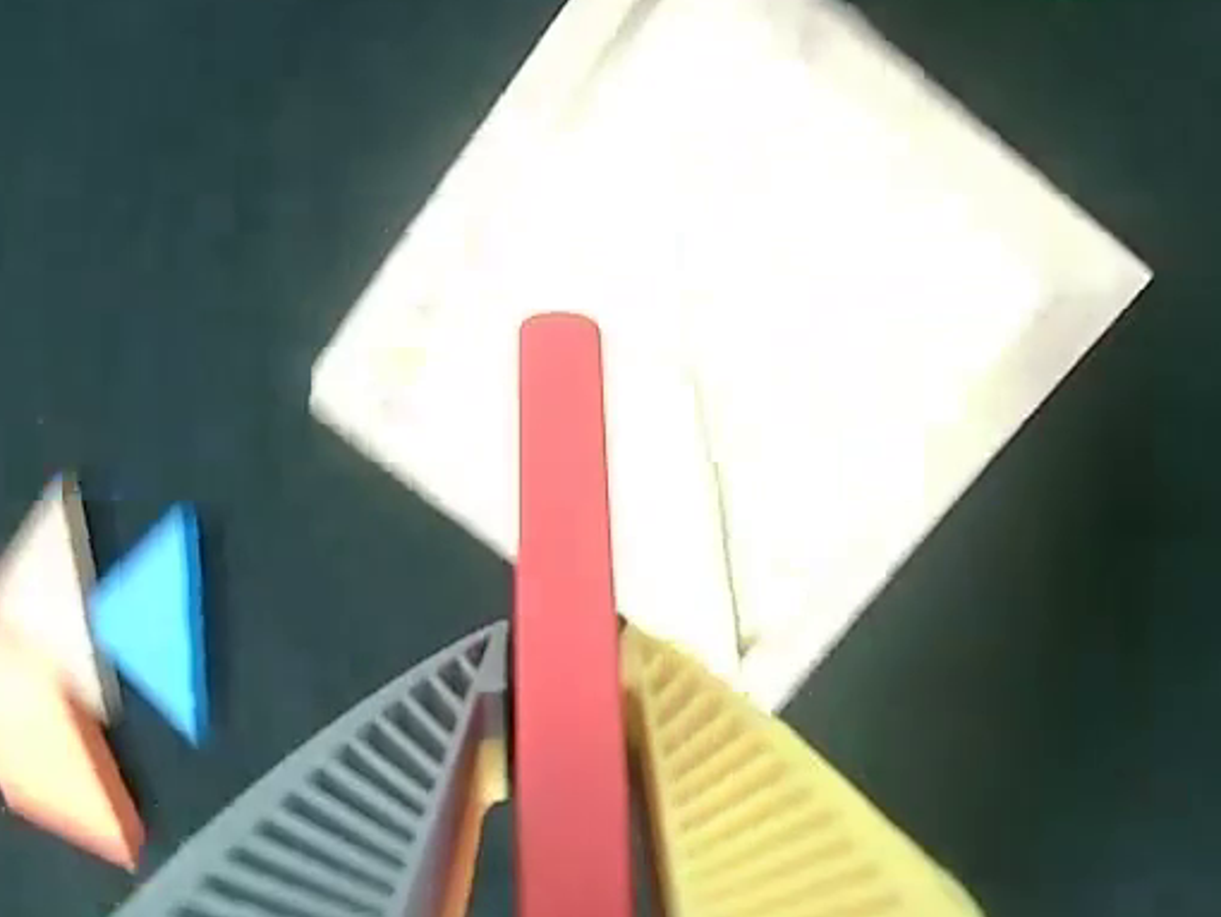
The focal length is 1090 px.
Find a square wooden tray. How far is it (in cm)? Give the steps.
Location: (980, 238)
Opposite edges: (485, 124), (940, 516)
Span in the image = sqrt((940 - 485)^2 + (516 - 124)^2) = 601 px
Real span: about 12.2 cm
Depth = focal length * real span / span in the image = 1090 * 12.2 / 601 = 22.1 cm
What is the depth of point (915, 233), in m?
0.22
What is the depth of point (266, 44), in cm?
22.2
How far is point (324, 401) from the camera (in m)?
0.24
